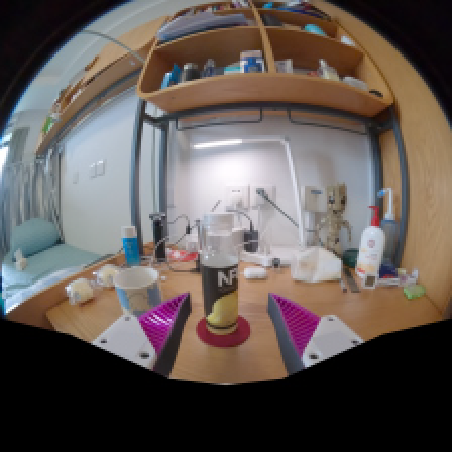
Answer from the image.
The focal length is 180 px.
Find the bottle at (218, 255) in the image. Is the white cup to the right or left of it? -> left
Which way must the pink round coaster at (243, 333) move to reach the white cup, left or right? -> left
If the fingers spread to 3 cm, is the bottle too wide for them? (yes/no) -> Yes
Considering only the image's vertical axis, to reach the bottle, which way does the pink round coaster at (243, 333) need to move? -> up
